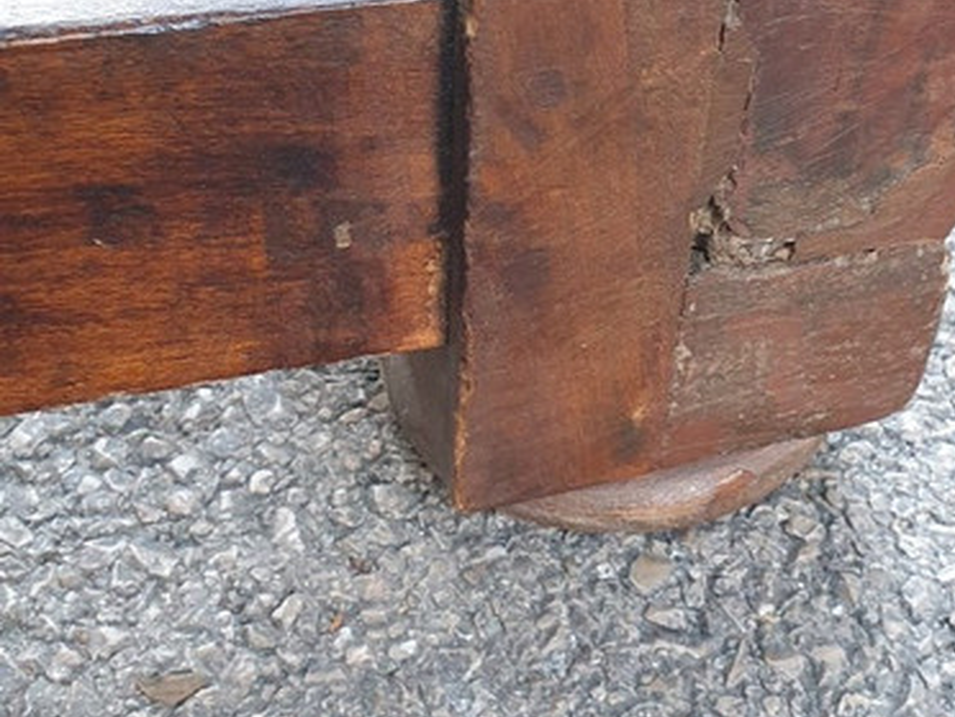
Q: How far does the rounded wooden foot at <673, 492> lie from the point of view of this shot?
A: About 52.9 centimeters.
